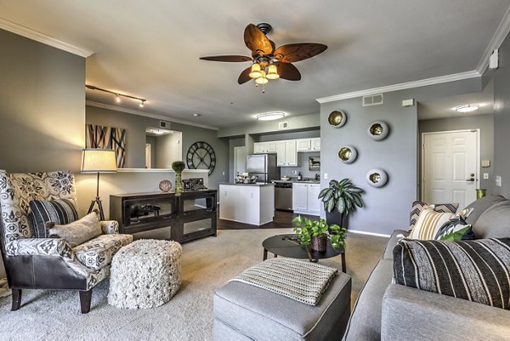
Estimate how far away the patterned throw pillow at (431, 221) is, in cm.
189.7
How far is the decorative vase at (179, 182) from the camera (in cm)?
382.6
